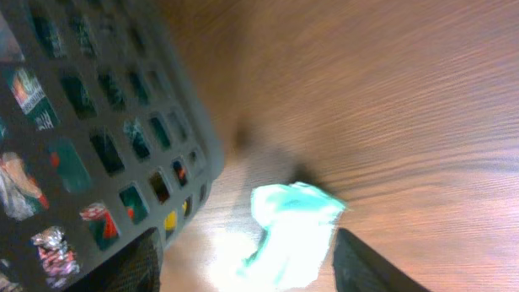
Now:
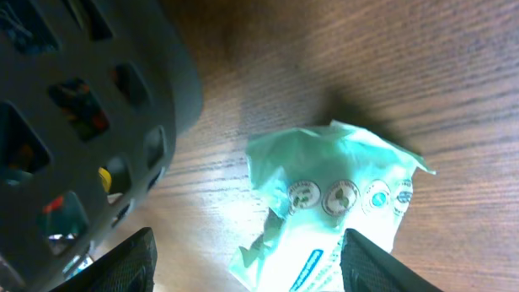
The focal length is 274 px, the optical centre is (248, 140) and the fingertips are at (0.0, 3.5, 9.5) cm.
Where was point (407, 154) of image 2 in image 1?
[336, 201]
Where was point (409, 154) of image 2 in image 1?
[338, 201]
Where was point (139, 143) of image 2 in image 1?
[198, 186]
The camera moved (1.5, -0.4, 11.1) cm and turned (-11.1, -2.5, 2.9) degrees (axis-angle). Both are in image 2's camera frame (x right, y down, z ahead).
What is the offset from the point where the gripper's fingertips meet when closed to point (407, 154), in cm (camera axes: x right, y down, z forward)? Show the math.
Same point in image 1: (336, 201)
Lens distortion: small
With the camera's turn undone = (336, 201) rotated by (11.1, 2.5, -2.9) degrees = (349, 143)
Disparity in x = 349 - 407 = -58 px
Pixels from centre = 349 - 248 = 101 px
Depth = (focal length * move right - pixels from centre * move ahead) / disparity = (274 * 1.5 - 101 * 11.1) / (-58) = (411 - 1121.1) / (-58) = -710.1 / (-58) = 12.2 cm
Right of the camera = (x - centre x) * depth / focal length = (407 - 248) * 12.2 / 274 = 7.1 cm
Down from the camera = (y - centre y) * depth / focal length = (154 - 140) * 12.2 / 274 = 0.6 cm
Offset = (right, down, depth) - fingertips = (7.1, 0.6, 12.2) - (0.0, 3.5, 9.5) = (7.1, -2.9, 2.7) cm
If I closed now, would that point be between the fingertips? no
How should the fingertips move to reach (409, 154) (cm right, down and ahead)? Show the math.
Same point in image 1: (338, 201)
Lens distortion: small
With the camera's turn undone = (338, 201) rotated by (11.1, 2.5, -2.9) degrees = (351, 143)
Disparity in x = 351 - 409 = -58 px
Pixels from centre = 351 - 248 = 103 px
Depth = (focal length * move right - pixels from centre * move ahead) / disparity = (274 * 1.5 - 103 * 11.1) / (-58) = (411 - 1143.3) / (-58) = -732.3 / (-58) = 12.6 cm
Right of the camera = (x - centre x) * depth / focal length = (409 - 248) * 12.6 / 274 = 7.4 cm
Down from the camera = (y - centre y) * depth / focal length = (154 - 140) * 12.6 / 274 = 0.6 cm
Offset = (right, down, depth) - fingertips = (7.4, 0.6, 12.6) - (0.0, 3.5, 9.5) = (7.4, -2.9, 3.1) cm
If I closed now, would that point be between the fingertips? no
